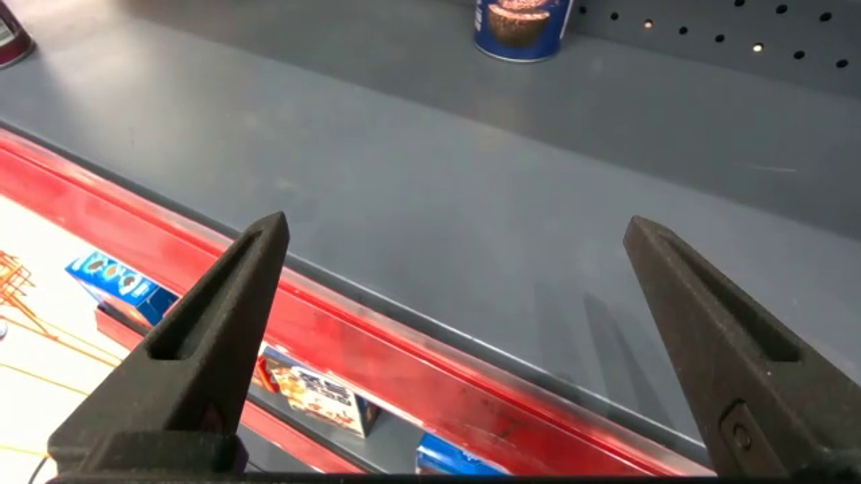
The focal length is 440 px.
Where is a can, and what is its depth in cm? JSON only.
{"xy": [521, 26], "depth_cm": 29.0}
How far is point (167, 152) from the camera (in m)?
0.231
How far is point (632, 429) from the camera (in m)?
0.144
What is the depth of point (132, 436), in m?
0.058
